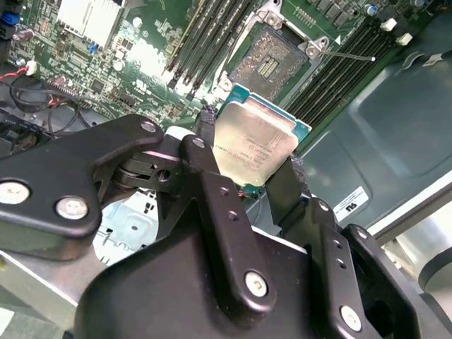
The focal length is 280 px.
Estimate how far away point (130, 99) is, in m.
0.29
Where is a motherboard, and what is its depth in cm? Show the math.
Pixel: (156, 59)
Endpoints: (15, 63), (387, 63)
Size in the image = 387 − 15 = 372 px
Physical size ≈ 36.0 cm
Distance from the camera = focal length × physical size ÷ size in the image = 280 × 36.0 ÷ 372 = 27.1 cm
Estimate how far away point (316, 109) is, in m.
0.29
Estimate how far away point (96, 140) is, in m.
0.08
